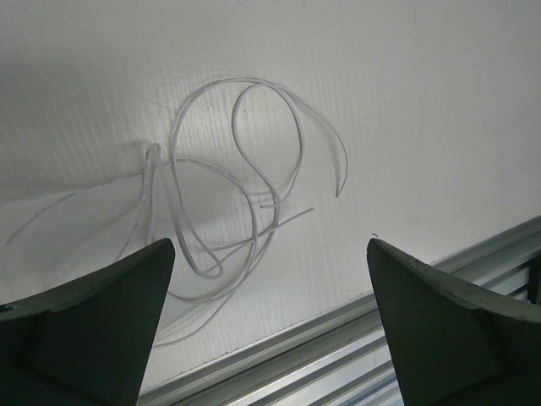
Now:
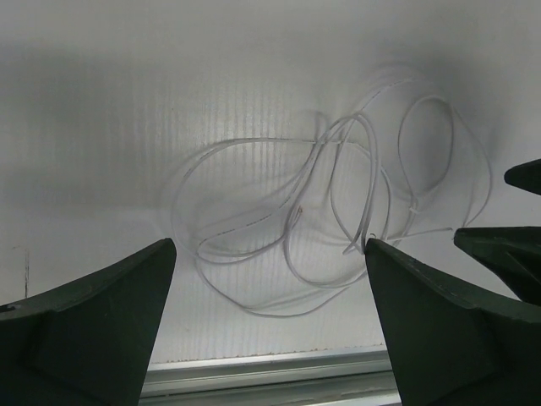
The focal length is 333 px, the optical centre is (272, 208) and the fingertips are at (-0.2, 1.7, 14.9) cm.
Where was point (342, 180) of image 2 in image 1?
[188, 198]
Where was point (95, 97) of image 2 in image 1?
out of view
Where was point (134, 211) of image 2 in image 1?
out of view
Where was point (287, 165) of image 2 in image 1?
[121, 205]
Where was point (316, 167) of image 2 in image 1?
[154, 196]
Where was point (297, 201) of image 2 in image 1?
[147, 234]
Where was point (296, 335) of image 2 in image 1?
[199, 349]
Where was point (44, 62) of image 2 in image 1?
out of view
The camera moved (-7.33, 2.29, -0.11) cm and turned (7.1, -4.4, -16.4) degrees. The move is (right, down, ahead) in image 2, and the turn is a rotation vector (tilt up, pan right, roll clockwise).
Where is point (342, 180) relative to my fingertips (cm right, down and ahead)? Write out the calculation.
In image 1: (188, 198)
Lens distortion: small
With the camera's turn undone = (188, 198) rotated by (-7.1, 4.4, 16.4) degrees = (215, 219)
Shift in x = 215 - 342 = -127 px
Pixels from centre = 215 - 272 = -57 px
Depth = (focal length * move right - pixels from centre * move ahead) / shift = (333 * (-7.33) - (-57) * (-0.11)) / (-127) = (-2440.89 - 6.27) / (-127) = -2447.16 / (-127) = 19.3 cm
Right of the camera = (x - centre x) * depth / focal length = (342 - 272) * 19.3 / 333 = 4.1 cm
Down from the camera = (y - centre y) * depth / focal length = (180 - 208) * 19.3 / 333 = -1.6 cm
From the fingertips = (right, down, depth) - fingertips = (4.1, -1.6, 19.3) - (-0.2, 1.7, 14.9) = (4.3, -3.3, 4.4) cm
If I closed now, would that point be between the fingertips? no
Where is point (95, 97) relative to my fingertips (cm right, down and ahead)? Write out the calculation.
In image 1: out of view, so can't triangulate
Depth ~ 14.7 cm
Right of the camera = (x - centre x) * depth / focal length = (95 - 272) * 14.7 / 333 = -7.8 cm
Down from the camera = (y - centre y) * depth / focal length = (97 - 208) * 14.7 / 333 = -4.9 cm
From the fingertips = (right, down, depth) - fingertips = (-7.8, -4.9, 14.7) - (-0.2, 1.7, 14.9) = (-7.6, -6.6, -0.2) cm
If I closed now, would that point be between the fingertips? no
